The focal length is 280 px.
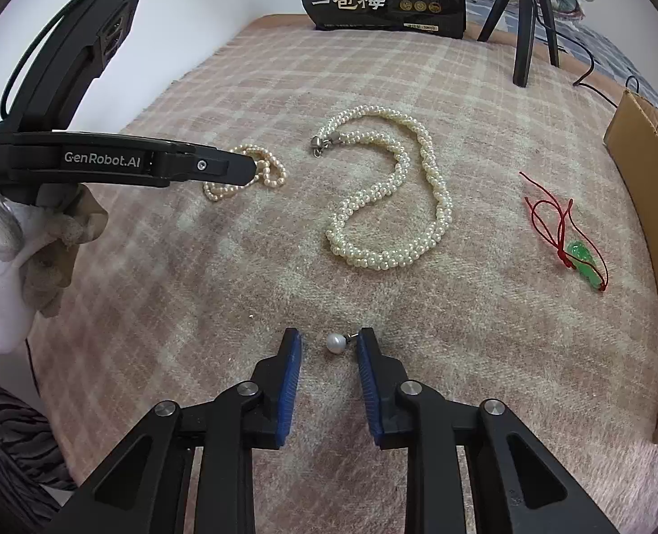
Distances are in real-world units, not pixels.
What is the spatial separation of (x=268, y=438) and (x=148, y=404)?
0.113 metres

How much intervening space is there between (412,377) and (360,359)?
2.4cm

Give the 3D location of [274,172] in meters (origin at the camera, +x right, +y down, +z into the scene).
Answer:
(-0.036, -0.061, 0.171)

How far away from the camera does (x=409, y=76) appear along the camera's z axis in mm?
199

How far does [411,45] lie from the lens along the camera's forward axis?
235mm

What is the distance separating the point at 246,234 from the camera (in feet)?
0.508

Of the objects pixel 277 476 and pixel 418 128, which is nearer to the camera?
pixel 277 476

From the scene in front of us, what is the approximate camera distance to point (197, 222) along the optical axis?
0.169 meters

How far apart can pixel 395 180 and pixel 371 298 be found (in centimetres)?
6.9

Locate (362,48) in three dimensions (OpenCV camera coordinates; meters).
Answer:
(0.039, -0.252, 0.244)

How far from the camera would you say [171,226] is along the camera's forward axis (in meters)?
0.173

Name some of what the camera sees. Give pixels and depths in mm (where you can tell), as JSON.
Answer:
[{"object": "thick twisted pearl necklace", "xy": [397, 191]}, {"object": "open cardboard box", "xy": [653, 182]}, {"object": "single pearl stud earring", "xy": [335, 343], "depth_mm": 116}]

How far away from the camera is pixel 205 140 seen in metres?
0.209

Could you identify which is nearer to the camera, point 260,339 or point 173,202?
point 260,339

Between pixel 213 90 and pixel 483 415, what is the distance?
37.3 centimetres

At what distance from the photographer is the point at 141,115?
0.292 m

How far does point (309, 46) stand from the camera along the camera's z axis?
27.3 centimetres

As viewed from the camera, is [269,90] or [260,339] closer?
[260,339]
